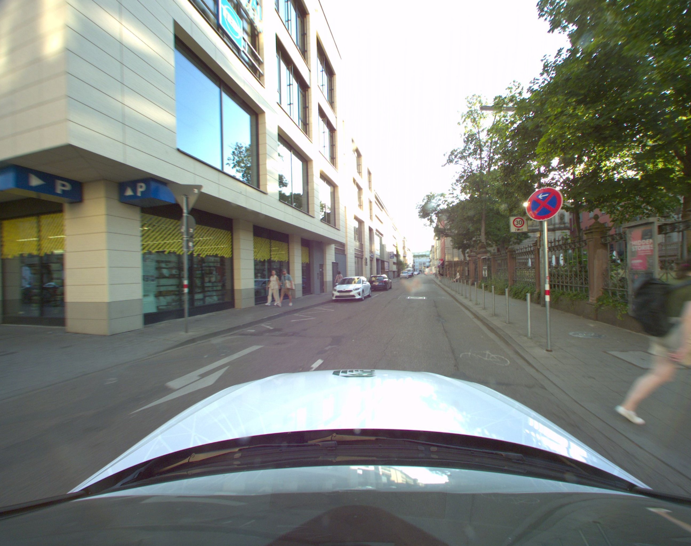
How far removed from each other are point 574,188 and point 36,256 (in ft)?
50.0

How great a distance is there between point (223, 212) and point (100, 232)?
4.02 meters

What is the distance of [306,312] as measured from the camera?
10751mm

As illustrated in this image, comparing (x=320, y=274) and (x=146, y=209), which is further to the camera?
(x=320, y=274)

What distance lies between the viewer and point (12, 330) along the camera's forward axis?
23.9ft

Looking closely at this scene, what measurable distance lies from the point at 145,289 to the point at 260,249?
607 centimetres

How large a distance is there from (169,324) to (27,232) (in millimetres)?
5213

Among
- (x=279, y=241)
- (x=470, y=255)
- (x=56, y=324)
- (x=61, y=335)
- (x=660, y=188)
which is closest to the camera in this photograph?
(x=660, y=188)

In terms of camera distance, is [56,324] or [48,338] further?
[56,324]

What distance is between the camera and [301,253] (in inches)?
651

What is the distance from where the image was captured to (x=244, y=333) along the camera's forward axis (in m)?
7.13

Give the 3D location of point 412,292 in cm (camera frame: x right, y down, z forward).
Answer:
(477, 157, 1979)

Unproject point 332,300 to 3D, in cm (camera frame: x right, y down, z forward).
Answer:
(-109, 169, 1545)

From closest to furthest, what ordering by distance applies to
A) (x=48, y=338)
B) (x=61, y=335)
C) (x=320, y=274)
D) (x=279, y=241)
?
(x=48, y=338) < (x=61, y=335) < (x=279, y=241) < (x=320, y=274)

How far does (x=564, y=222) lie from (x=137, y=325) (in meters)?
57.2

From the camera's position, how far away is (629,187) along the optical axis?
5863 mm

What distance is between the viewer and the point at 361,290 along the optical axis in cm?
1477

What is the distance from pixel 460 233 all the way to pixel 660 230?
84.8 ft

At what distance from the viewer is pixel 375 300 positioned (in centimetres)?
1449

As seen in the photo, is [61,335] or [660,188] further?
[61,335]

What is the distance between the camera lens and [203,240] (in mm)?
9605

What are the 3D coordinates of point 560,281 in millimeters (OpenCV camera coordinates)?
(7781, 355, 9576)

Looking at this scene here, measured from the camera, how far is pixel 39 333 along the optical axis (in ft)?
22.3
